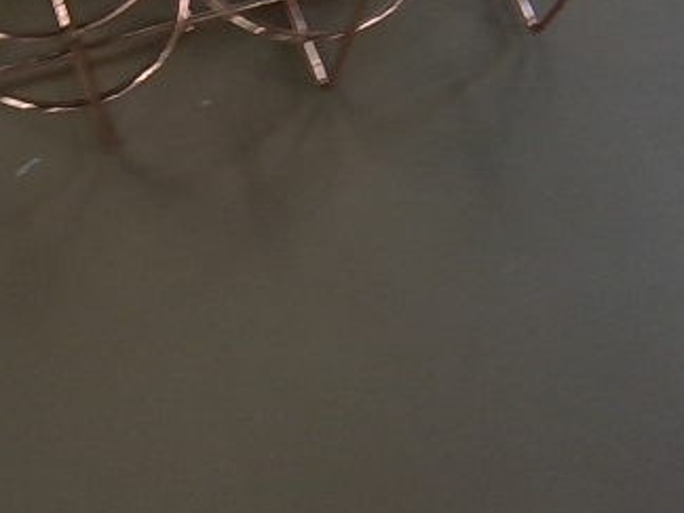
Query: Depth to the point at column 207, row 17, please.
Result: roughly 41.2 centimetres
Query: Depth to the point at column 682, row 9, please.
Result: roughly 45.0 centimetres
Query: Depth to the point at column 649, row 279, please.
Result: roughly 41.2 centimetres
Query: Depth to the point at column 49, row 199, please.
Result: roughly 38.4 centimetres
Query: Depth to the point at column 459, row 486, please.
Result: roughly 37.9 centimetres
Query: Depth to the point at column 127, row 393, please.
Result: roughly 36.9 centimetres
